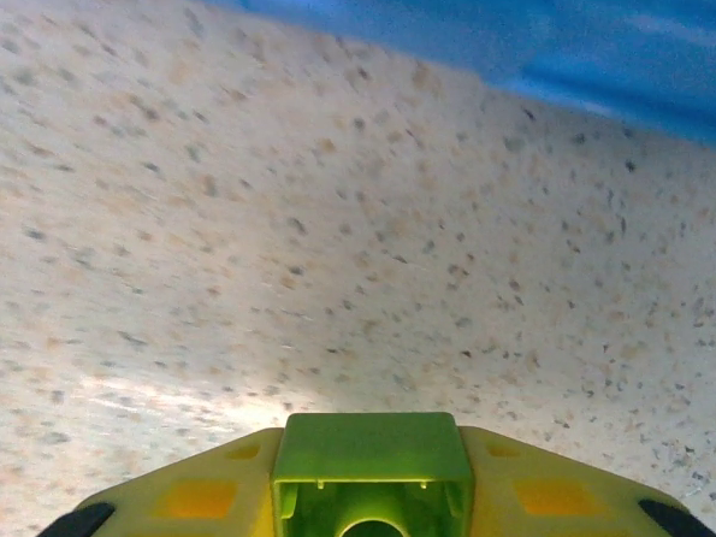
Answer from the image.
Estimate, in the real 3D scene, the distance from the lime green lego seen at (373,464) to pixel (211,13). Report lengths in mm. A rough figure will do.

99 millimetres

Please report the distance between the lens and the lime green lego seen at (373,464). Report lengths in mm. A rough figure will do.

78 millimetres

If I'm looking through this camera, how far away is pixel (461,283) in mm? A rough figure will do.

113 millimetres

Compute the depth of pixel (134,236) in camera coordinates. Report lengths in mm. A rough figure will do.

113 millimetres

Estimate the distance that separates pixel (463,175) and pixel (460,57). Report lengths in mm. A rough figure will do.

32 millimetres

